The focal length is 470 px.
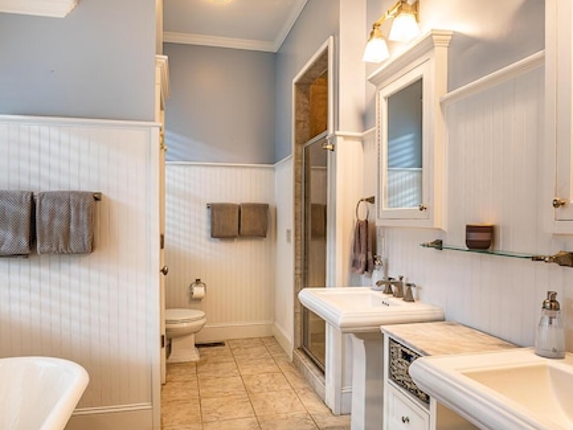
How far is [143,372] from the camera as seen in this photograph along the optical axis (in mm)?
2828

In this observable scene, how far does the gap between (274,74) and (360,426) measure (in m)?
3.71

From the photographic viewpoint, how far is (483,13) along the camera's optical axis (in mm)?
1878

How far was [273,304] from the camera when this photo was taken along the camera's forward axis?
4.93 meters

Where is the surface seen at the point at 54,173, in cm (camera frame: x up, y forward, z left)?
(23, 276, 131)

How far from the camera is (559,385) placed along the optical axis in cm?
128

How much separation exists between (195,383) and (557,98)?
3.20 metres

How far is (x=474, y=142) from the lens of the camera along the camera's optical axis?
1.90 m

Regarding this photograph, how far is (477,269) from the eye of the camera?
1893 millimetres

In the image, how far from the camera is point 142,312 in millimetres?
2833

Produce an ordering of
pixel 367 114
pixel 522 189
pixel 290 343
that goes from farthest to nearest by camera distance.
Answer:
pixel 290 343, pixel 367 114, pixel 522 189

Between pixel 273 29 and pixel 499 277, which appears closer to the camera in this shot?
pixel 499 277

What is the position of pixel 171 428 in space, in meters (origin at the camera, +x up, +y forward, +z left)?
(-1.32, 2.88, 0.71)

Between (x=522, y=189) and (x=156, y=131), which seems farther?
(x=156, y=131)

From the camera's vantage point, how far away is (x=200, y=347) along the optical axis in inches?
183

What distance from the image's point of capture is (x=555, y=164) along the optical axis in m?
1.39

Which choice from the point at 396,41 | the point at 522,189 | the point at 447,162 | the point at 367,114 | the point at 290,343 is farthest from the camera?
the point at 290,343

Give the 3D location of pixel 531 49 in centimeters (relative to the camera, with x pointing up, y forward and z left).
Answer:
(58, 160, -86)

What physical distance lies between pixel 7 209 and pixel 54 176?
30 cm

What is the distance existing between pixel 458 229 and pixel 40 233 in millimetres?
2199

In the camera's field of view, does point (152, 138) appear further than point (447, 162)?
Yes

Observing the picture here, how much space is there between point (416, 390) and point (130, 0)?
2.66 m

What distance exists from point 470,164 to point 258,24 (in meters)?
3.15
